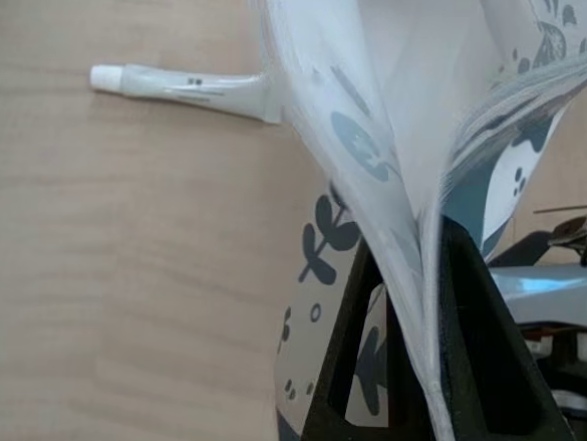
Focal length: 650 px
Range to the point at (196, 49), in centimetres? Approx. 28.3 centimetres
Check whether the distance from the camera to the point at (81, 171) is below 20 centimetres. No
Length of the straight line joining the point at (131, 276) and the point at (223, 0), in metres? Approx. 0.131 metres
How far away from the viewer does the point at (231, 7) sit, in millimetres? Approx. 293 millimetres
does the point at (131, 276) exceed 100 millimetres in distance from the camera Yes
